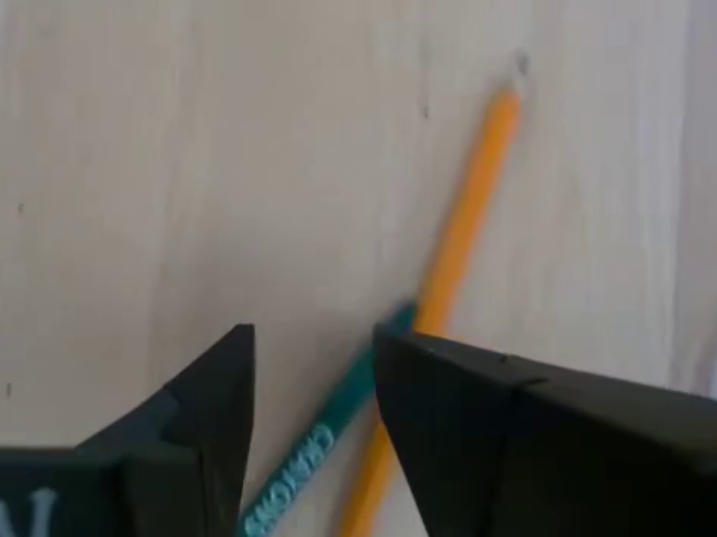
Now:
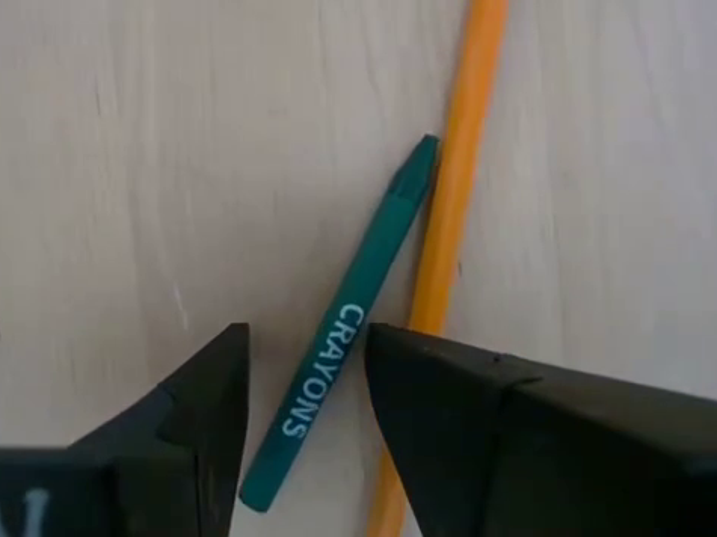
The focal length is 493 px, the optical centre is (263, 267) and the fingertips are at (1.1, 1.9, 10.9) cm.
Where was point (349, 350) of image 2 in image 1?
[315, 471]
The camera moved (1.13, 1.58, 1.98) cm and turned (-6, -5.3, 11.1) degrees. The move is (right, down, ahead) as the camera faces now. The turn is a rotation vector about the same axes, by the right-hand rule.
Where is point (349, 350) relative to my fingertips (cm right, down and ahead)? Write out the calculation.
In image 1: (315, 471)
Lens distortion: small
Corrected for the turn = (315, 471) rotated by (6, 5.3, -11.1) degrees = (392, 398)
Parallax in y = 398 - 350 = 48 px
Pixels from centre = 398 - 267 = 131 px
Depth = (focal length * move down - pixels from centre * move ahead) / parallax = (493 * 1.58 - 131 * 1.98) / 48 = (778.94 - 259.38) / 48 = 519.56 / 48 = 10.8 cm
Right of the camera = (x - centre x) * depth / focal length = (349 - 263) * 10.8 / 493 = 1.9 cm
Down from the camera = (y - centre y) * depth / focal length = (350 - 267) * 10.8 / 493 = 1.8 cm
From the fingertips = (right, down, depth) - fingertips = (1.9, 1.8, 10.8) - (1.1, 1.9, 10.9) = (0.8, -0.1, -0.1) cm
Would the fingertips close on that exact spot? yes
